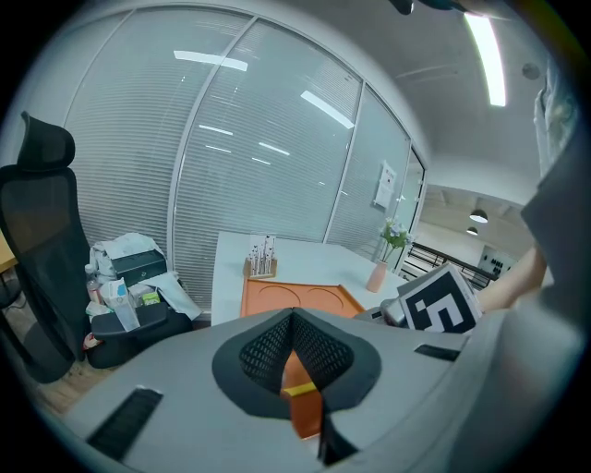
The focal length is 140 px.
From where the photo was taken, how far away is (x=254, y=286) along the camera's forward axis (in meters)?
0.27

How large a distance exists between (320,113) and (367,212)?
1028mm

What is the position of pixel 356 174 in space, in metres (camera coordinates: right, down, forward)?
(0.550, -0.563, 1.136)

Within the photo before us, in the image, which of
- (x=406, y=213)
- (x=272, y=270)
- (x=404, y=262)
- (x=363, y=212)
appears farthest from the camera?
(x=404, y=262)

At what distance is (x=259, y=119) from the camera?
689mm

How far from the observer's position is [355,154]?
3.497 feet

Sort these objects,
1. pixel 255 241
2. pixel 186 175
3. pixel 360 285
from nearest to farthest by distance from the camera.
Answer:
1. pixel 255 241
2. pixel 360 285
3. pixel 186 175

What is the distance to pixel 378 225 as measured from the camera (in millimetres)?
1518

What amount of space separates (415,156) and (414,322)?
284.1 cm

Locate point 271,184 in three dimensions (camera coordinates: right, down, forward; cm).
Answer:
(-15.3, -33.5, 85.3)

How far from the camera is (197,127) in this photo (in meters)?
0.56

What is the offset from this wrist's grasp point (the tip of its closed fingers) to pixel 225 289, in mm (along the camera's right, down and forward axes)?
(-194, 88, 224)

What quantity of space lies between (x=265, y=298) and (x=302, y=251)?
579 millimetres

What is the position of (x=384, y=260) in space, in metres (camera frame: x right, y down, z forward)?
(0.374, 0.103, 0.525)

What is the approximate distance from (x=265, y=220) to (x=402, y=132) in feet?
6.87

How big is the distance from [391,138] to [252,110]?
1.56 meters

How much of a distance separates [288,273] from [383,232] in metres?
0.43

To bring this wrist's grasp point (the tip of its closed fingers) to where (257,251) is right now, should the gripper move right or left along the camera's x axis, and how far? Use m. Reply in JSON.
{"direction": "left", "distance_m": 0.130}

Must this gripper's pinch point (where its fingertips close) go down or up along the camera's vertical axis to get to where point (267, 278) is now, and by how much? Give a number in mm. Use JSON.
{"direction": "down", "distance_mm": 88}

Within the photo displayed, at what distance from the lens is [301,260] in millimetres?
668

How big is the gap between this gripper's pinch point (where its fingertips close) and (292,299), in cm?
16.6

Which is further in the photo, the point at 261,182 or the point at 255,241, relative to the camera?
the point at 261,182

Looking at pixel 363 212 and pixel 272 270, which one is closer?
pixel 272 270

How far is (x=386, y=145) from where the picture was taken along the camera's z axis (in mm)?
1226

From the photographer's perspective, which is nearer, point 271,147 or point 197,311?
point 197,311

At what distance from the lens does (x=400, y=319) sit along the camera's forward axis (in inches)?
4.15

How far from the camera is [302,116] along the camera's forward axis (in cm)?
78.5
